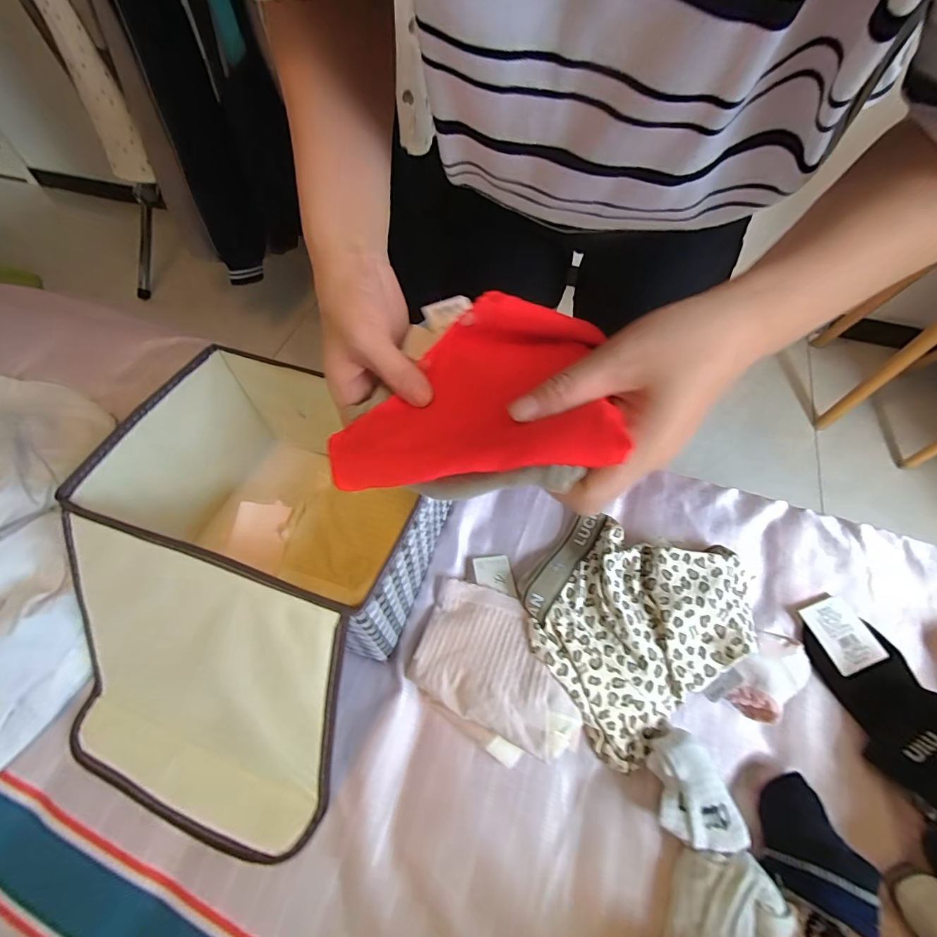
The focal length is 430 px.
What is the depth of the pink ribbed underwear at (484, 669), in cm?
39.4
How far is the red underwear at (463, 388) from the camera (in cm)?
23.9
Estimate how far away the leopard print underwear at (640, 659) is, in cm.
41.2
